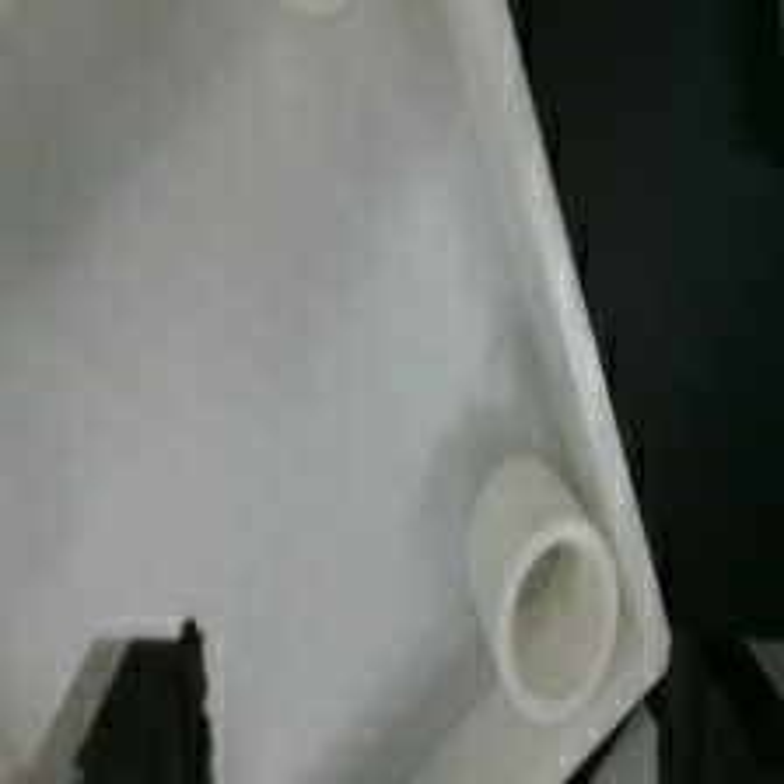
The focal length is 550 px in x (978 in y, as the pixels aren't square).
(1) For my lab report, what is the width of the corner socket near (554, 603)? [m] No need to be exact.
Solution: 0.04 metres
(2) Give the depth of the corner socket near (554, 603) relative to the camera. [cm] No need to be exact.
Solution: 17 centimetres
